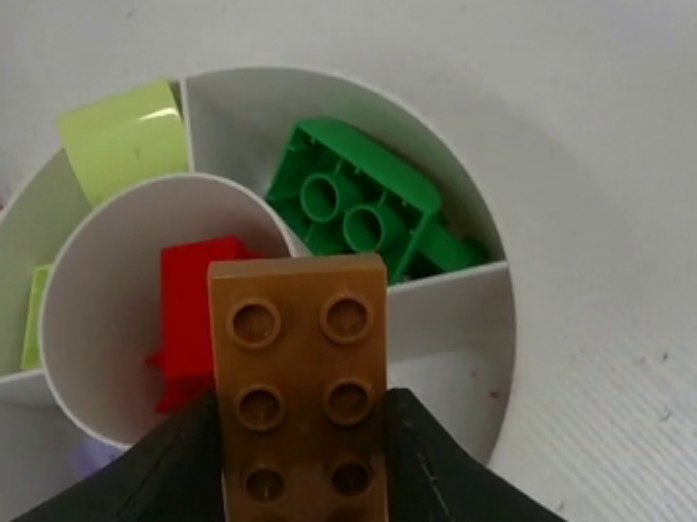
Would you say the round white tub at (287,77) is less than 7 cm from the gripper's fingertips?
No.
side-to-side offset of the red lego at (189,305) from fingertips
In centimeters, please.
2.7 cm left.
How much does the wrist need to advance for the fingertips to be even with the red lego at (189,305) in centimeters?
3.3 cm.
Robot, how far are your fingertips from the brown eight-stud lego at (299,413) in centimeters?
0.4 cm.
